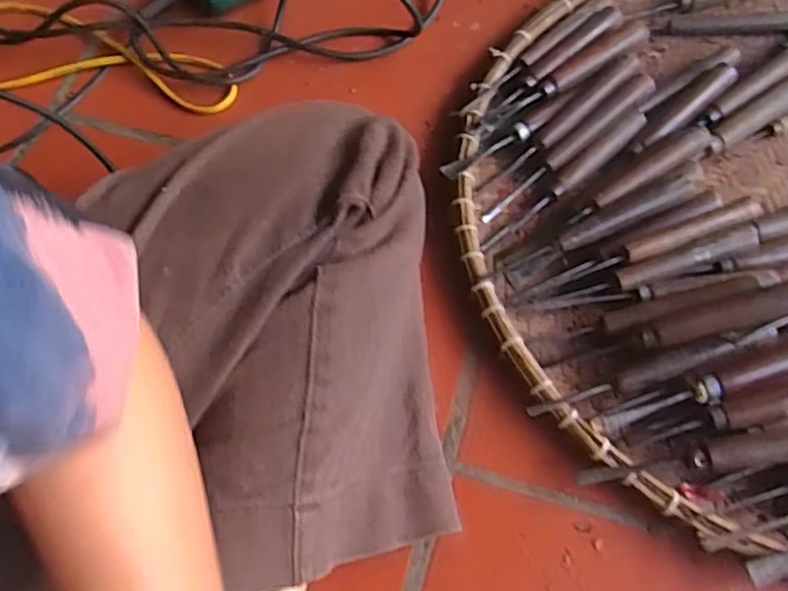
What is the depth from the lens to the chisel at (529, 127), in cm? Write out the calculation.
Edge pixels: (439, 169), (639, 59)
Actual size parallel to the image plane: about 18.1 cm
Apparent size = sqrt((639 - 439)^2 + (169 - 59)^2) = 228 px
Focal length: about 640 px
Distance = focal length * actual size / apparent size = 640 * 18.1 / 228 = 50.8 cm
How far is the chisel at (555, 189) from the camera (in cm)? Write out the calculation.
Edge pixels: (485, 251), (642, 112)
Actual size parallel to the image plane: about 16.4 cm
Apparent size = sqrt((642 - 485)^2 + (251 - 112)^2) = 210 px
Distance = focal length * actual size / apparent size = 640 * 16.4 / 210 = 50.0 cm
